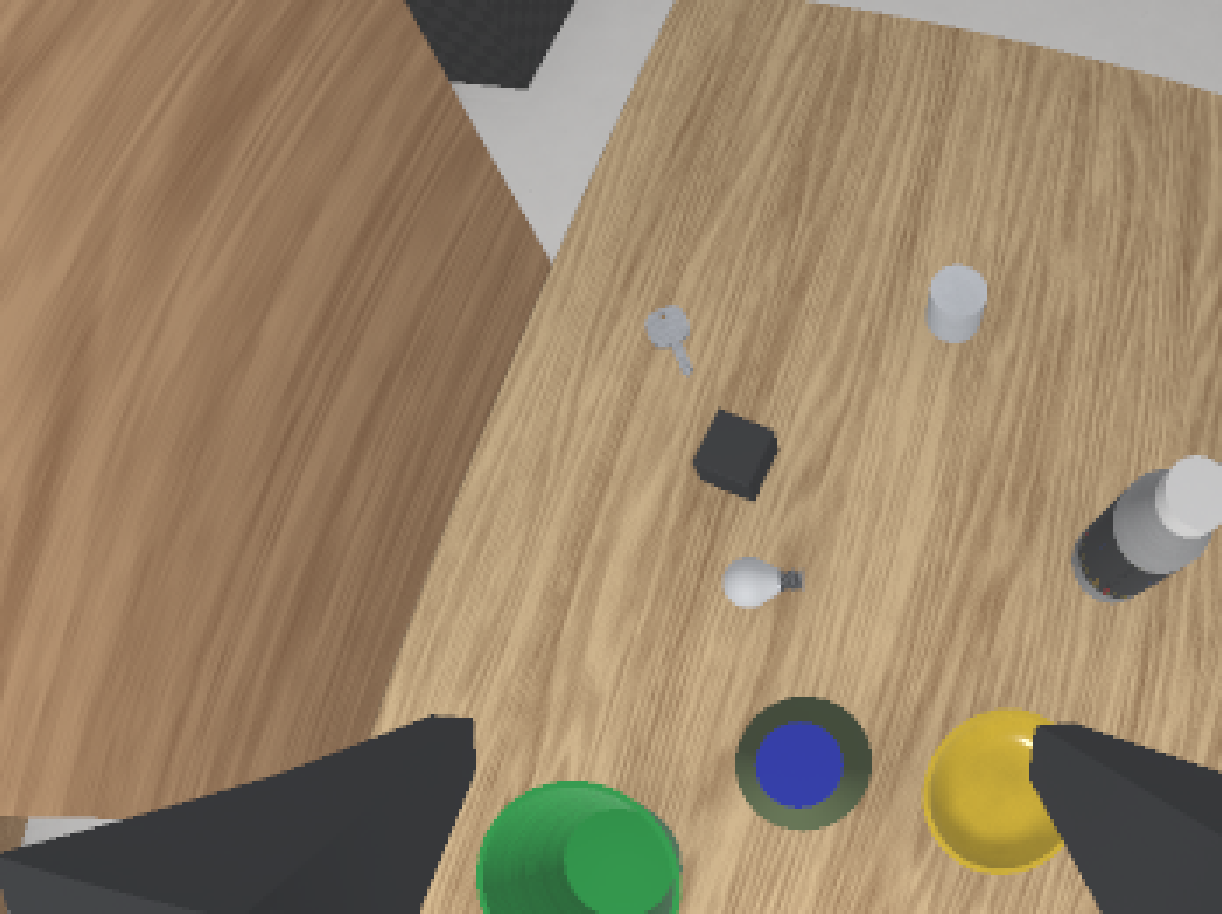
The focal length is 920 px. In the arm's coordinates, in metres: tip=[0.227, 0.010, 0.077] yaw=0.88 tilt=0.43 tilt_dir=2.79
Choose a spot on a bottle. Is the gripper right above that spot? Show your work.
Bottle: at (803, 765)
Going straight down, the gripper lands at: (800, 754)
Gap right in the image ~ 0.000 m
Gap up in the image ~ -0.004 m
Image right, in the arm's axes = (cos(yaw), sin(yaw)) = (cos(0.88), sin(0.88)) = (0.637, 0.771)
Image up, in the arm's axes = (-sin(yaw), cos(yaw)) = (-0.771, 0.637)
Move = gap right * image right + gap up * image up = 0.000 * (0.637, 0.771) + (-0.004) * (-0.771, 0.637) = (0.003, -0.003) m
New position = tip + move = (0.227, 0.010) + (0.003, -0.003) = (0.230, 0.007) m
Length of the move = sqrt(0.003**2 + (-0.003)**2) = 0.004 m
Lined up (within 0.02 m)? 0.004 < 0.02, so yes
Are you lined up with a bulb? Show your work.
Bulb: at (758, 583)
Going straight down, the gripper lands at: (800, 754)
Gap right in the image ~ -0.026 m
Gap up in the image ~ 0.082 m
Image right, in the arm's axes = (cos(yaw), sin(yaw)) = (cos(0.88), sin(0.88)) = (0.637, 0.771)
Image up, in the arm's axes = (-sin(yaw), cos(yaw)) = (-0.771, 0.637)
Move = gap right * image right + gap up * image up = -0.026 * (0.637, 0.771) + 0.082 * (-0.771, 0.637) = (-0.080, 0.032) m
New position = tip + move = (0.227, 0.010) + (-0.080, 0.032) = (0.147, 0.042) m
Length of the move = sqrt((-0.080)**2 + 0.032**2) = 0.086 m
Lined up (within 0.02 m)? 0.086 >= 0.02, so no
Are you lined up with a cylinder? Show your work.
Cylinder: at (957, 302)
Going straight down, the gripper lands at: (800, 754)
Gap right in the image ~ 0.078 m
Gap up in the image ~ 0.226 m
Image right, in the arm's axes = (cos(yaw), sin(yaw)) = (cos(0.88), sin(0.88)) = (0.637, 0.771)
Image up, in the arm's axes = (-sin(yaw), cos(yaw)) = (-0.771, 0.637)
Move = gap right * image right + gap up * image up = 0.078 * (0.637, 0.771) + 0.226 * (-0.771, 0.637) = (-0.125, 0.204) m
New position = tip + move = (0.227, 0.010) + (-0.125, 0.204) = (0.102, 0.214) m
Length of the move = sqrt((-0.125)**2 + 0.204**2) = 0.239 m
Lined up (within 0.02 m)? 0.239 >= 0.02, so no
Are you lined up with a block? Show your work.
Block: at (737, 453)
Going straight down, the gripper lands at: (800, 754)
Gap right in the image ~ -0.037 m
Gap up in the image ~ 0.146 m
Image right, in the arm's axes = (cos(yaw), sin(yaw)) = (cos(0.88), sin(0.88)) = (0.637, 0.771)
Image up, in the arm's axes = (-sin(yaw), cos(yaw)) = (-0.771, 0.637)
Move = gap right * image right + gap up * image up = -0.037 * (0.637, 0.771) + 0.146 * (-0.771, 0.637) = (-0.136, 0.064) m
New position = tip + move = (0.227, 0.010) + (-0.136, 0.064) = (0.091, 0.074) m
Length of the move = sqrt((-0.136)**2 + 0.064**2) = 0.150 m
Lined up (within 0.02 m)? 0.150 >= 0.02, so no
